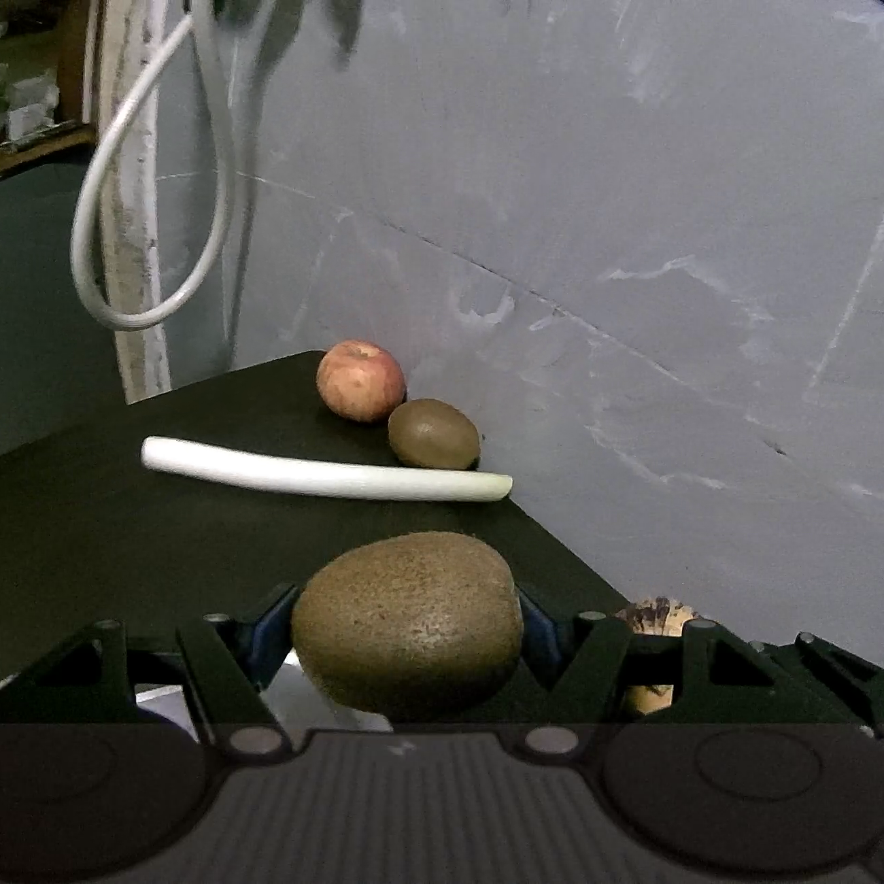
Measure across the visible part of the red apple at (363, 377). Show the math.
True size ≈ 6.1 cm
Opposite edges: (331, 410), (388, 353)
Apparent size = √((388 − 331)² + (410 − 353)²) = 81 px
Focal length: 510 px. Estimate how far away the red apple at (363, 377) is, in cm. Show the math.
Distance from the camera = focal length × true size / apparent size = 510 × 6.1 / 81 = 38.4 cm
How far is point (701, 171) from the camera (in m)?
0.178
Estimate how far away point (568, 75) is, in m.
0.201
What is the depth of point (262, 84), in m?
0.395
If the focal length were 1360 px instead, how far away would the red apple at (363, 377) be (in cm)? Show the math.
Distance from the camera = focal length × true size / apparent size = 1360 × 6.1 / 81 = 102.4 cm
